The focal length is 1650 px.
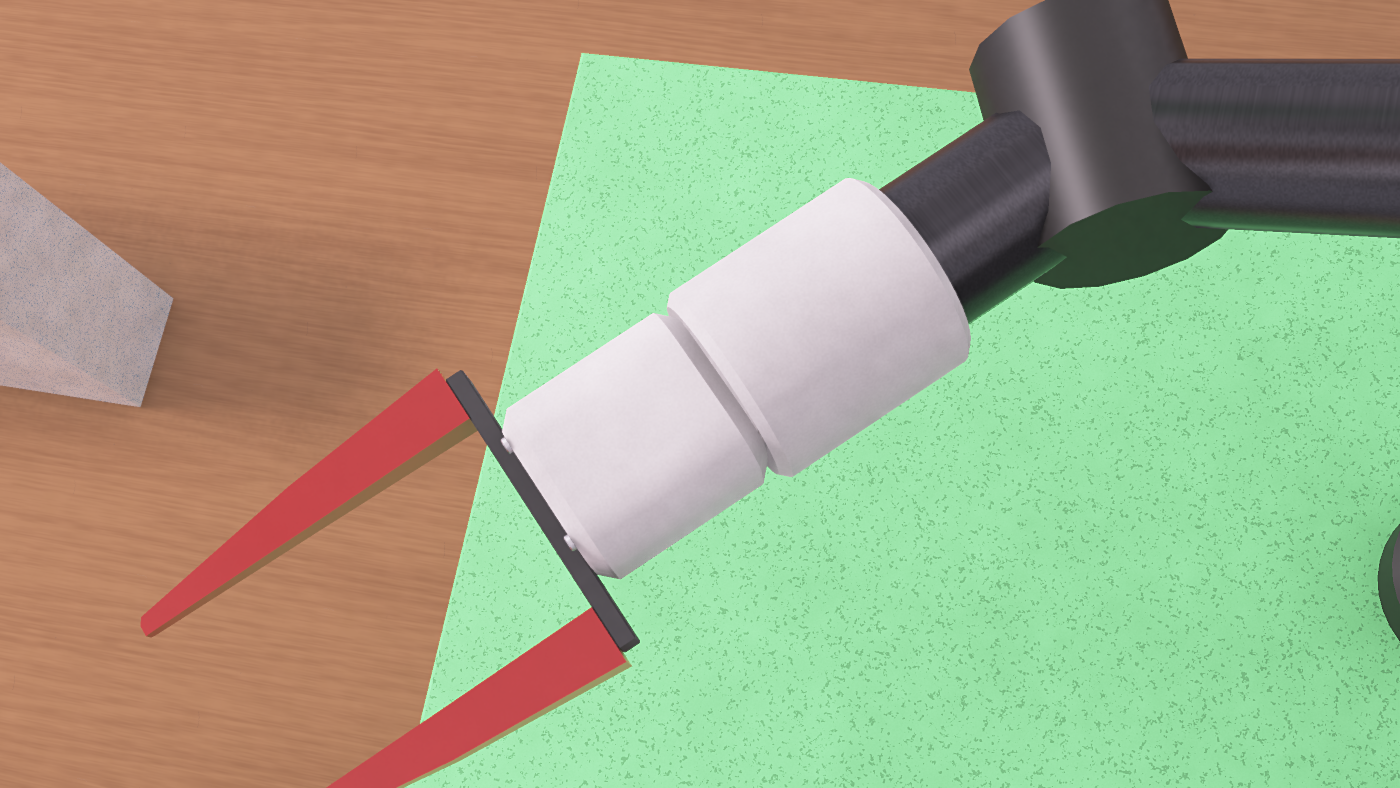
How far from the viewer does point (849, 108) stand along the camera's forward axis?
0.84 m

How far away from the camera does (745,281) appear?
47.1 centimetres

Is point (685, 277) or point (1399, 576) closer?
point (1399, 576)

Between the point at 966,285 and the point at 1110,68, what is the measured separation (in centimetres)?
7.5

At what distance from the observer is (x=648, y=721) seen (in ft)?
2.48

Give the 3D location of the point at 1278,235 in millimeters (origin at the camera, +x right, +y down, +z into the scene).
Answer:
(273, -75, 780)

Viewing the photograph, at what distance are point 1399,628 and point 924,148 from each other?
12.32 inches

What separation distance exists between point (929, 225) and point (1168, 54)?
0.288 feet

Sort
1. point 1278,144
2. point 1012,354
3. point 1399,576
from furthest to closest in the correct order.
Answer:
point 1012,354 → point 1399,576 → point 1278,144

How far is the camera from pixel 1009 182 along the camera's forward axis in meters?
0.48

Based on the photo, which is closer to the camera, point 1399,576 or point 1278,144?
point 1278,144

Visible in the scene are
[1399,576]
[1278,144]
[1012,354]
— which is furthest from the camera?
[1012,354]

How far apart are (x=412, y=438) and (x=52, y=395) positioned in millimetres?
1547

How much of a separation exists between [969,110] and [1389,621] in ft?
1.02

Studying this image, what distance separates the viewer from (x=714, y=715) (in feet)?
2.47

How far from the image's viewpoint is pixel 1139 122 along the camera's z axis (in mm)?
471

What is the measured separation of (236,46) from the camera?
199.8cm

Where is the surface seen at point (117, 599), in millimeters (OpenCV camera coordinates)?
(-634, 224, 1801)

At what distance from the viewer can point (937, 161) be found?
49.0cm

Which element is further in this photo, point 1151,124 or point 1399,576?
point 1399,576

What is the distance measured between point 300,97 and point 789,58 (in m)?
0.58

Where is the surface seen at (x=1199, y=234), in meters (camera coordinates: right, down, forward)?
(0.150, -0.048, 0.498)

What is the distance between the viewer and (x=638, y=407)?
0.47 meters
